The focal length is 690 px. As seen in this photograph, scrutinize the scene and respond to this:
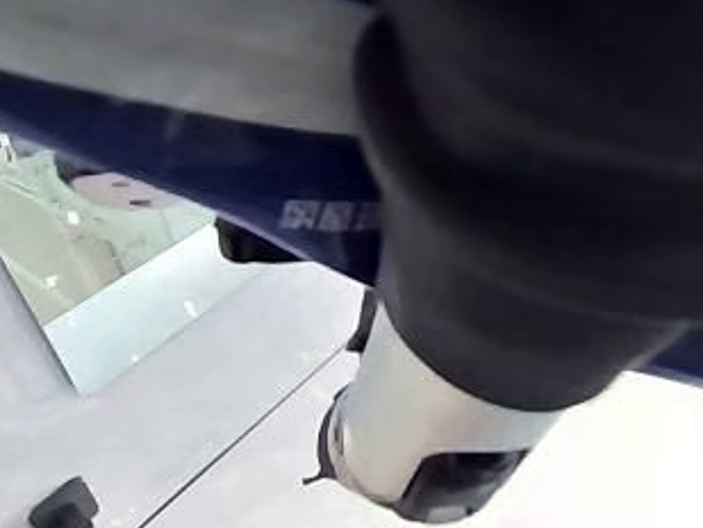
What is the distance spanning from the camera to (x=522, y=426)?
0.305 feet

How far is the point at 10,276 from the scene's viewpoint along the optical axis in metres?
0.588

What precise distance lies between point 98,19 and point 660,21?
4.8 centimetres

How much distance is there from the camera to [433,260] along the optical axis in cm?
6.7

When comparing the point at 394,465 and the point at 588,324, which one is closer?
the point at 588,324

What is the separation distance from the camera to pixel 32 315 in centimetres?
61.4

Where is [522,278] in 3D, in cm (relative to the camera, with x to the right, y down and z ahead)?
(1.6, 0.1, 6.4)

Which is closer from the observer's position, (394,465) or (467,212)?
(467,212)

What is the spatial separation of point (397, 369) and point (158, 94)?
1.77 inches

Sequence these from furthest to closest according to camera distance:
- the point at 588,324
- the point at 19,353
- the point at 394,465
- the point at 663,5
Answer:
1. the point at 19,353
2. the point at 394,465
3. the point at 588,324
4. the point at 663,5

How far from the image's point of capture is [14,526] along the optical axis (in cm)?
67.3

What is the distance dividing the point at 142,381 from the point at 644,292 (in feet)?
2.355

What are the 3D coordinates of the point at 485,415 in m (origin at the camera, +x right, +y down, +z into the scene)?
(0.017, 0.020, 0.089)

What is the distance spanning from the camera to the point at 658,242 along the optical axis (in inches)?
2.40

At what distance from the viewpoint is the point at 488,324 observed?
0.073 m

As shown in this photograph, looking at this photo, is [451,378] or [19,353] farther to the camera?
[19,353]

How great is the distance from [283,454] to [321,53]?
3.094ft

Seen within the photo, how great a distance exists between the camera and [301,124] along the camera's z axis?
70 mm

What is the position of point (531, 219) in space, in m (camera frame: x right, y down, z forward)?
(0.016, -0.004, 0.060)

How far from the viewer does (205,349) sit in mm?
786

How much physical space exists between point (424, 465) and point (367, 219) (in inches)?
1.60

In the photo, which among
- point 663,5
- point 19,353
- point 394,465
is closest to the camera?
point 663,5

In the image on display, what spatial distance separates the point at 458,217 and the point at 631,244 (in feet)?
0.052
